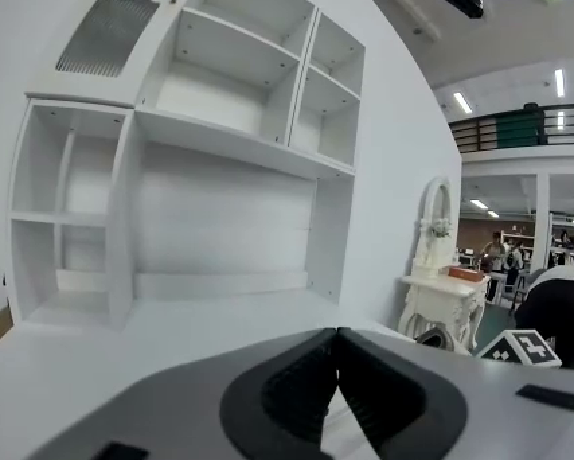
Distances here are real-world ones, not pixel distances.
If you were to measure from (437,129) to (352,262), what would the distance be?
153.2 centimetres

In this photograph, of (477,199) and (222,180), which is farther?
(477,199)

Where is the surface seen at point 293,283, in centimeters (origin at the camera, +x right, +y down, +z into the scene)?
(2.6, 23.7, 89.4)

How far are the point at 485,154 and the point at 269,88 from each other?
13.093 ft

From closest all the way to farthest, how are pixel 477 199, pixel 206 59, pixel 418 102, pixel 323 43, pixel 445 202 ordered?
pixel 206 59, pixel 323 43, pixel 418 102, pixel 445 202, pixel 477 199

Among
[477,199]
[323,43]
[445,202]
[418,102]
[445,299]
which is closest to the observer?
[323,43]

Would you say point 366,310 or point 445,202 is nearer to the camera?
point 366,310

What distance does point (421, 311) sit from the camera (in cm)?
107.7

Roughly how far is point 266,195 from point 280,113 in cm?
32.8

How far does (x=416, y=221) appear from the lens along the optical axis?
130.8 centimetres

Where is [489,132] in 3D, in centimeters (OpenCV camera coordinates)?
(368.2, -190.6, 238.9)

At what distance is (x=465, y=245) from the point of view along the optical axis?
198.21 inches

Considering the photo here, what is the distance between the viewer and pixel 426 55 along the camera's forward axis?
118.84 inches

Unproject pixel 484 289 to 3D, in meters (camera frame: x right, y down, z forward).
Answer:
(1.649, 0.532, 1.180)

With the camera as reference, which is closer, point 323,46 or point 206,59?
point 206,59

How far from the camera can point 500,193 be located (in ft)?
10.40

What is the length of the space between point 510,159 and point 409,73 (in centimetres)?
293.1

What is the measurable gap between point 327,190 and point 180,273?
649 millimetres

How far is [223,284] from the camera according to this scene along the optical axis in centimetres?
74.7

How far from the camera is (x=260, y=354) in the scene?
8.1 cm

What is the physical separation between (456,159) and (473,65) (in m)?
3.58

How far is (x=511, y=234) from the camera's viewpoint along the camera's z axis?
3934mm

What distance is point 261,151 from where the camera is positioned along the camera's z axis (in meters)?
0.61
